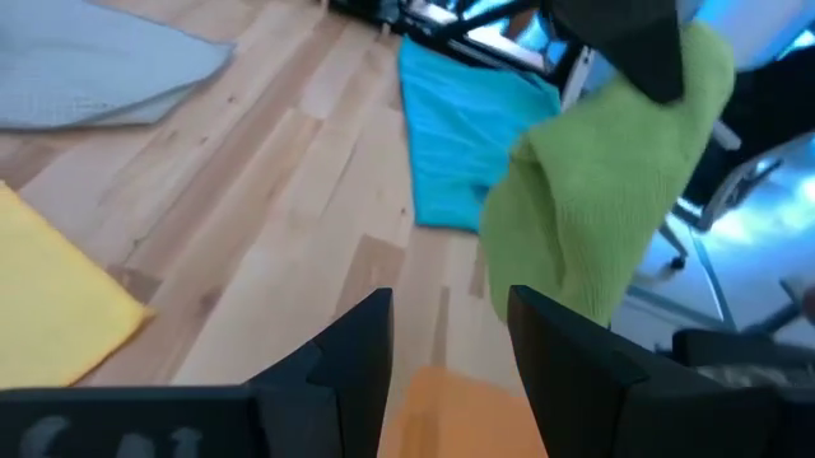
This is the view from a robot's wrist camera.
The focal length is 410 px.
To grab the green towel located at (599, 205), do I steer left or right? Reply in plain English.
That's right.
3.5cm forward along the gripper axis — would that still leave it short of the green towel?
Yes.
In the wrist cam view, is the green towel up or down from where the gripper points, and by how much? Reply in plain English.
Should be 0.6cm up.
